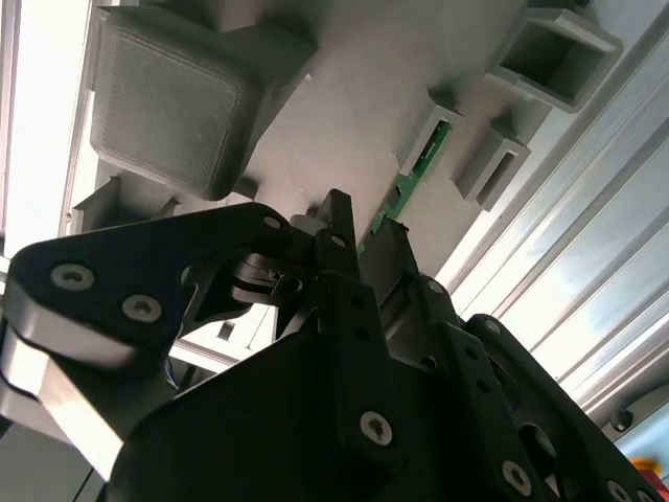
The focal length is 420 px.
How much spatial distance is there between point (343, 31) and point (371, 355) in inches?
6.42

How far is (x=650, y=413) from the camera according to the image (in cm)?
28.0

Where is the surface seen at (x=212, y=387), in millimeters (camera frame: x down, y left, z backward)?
(23, 20, -69)

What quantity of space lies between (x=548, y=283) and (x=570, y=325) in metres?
0.04

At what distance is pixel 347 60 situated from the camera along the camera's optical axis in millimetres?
196

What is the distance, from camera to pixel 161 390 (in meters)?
0.07

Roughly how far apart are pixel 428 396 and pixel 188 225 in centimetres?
6.6

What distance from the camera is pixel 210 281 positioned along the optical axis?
0.325 ft

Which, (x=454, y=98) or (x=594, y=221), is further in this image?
(x=594, y=221)

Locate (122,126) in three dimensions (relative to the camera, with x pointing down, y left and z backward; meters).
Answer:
(-0.023, 0.039, -0.077)

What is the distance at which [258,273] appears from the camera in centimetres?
11.1

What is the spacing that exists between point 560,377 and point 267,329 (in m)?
0.22

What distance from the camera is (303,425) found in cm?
6.9

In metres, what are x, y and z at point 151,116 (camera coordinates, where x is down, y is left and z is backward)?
(-0.024, 0.034, -0.076)

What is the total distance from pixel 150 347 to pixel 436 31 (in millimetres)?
184

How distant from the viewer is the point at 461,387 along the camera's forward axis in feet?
0.27

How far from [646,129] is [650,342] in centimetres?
15.8

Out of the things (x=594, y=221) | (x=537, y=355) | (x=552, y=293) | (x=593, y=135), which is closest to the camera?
(x=593, y=135)

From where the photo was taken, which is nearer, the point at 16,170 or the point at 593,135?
the point at 593,135

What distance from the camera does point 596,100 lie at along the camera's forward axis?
0.671 feet

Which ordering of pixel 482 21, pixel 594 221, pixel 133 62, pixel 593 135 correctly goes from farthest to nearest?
pixel 594 221
pixel 593 135
pixel 482 21
pixel 133 62

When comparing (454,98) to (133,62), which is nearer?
(133,62)

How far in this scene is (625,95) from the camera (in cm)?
20.3
